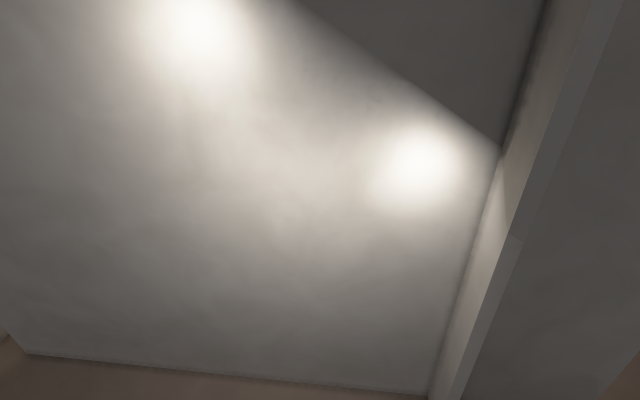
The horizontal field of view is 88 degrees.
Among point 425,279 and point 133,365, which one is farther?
point 133,365

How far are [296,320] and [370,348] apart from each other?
0.439 metres

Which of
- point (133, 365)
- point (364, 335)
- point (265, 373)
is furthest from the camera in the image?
point (133, 365)

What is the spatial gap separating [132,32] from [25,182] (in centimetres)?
91.3

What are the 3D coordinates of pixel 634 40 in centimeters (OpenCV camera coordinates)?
(84.6, -42.9, 89.9)

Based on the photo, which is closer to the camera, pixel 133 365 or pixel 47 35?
pixel 47 35

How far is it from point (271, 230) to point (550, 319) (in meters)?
1.333

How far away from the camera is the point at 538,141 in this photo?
884 mm

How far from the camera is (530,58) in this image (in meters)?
0.945

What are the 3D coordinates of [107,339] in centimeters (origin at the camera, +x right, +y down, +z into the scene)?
(-133.3, 87.5, 209.5)

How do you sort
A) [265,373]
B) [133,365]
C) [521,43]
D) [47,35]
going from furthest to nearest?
1. [133,365]
2. [265,373]
3. [47,35]
4. [521,43]

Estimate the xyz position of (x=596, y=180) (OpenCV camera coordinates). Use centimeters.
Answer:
(93.7, -6.6, 113.2)

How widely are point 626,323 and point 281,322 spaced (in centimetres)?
160.0

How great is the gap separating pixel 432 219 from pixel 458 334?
581 mm

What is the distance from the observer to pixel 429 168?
3.872 feet

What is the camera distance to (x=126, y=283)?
1754 millimetres

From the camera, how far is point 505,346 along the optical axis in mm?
1673

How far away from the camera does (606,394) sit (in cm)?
199.9

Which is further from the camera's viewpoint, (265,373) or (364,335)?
(265,373)

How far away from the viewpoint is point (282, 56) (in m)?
1.029

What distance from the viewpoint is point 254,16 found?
976mm

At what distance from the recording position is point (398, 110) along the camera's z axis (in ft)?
3.541

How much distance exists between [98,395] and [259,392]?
1.006 metres
